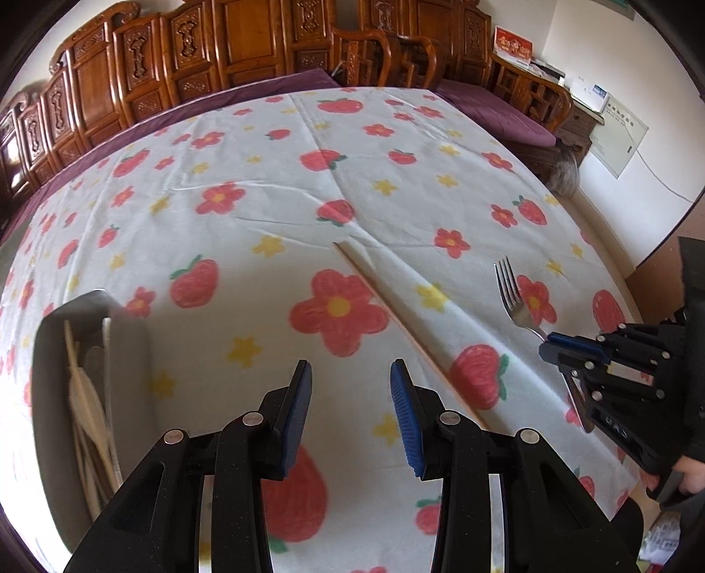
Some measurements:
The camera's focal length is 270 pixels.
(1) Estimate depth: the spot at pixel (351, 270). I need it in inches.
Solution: Depth: 8.6 in.
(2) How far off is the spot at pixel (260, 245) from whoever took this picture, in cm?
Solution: I'd estimate 22.5 cm.
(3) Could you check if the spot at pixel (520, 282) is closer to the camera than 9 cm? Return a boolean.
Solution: false
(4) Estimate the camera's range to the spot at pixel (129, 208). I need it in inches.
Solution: The depth is 9.8 in.
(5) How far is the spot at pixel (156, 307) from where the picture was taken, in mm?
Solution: Around 191 mm.
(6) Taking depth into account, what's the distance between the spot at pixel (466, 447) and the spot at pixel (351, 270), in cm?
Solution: roughly 17.0 cm
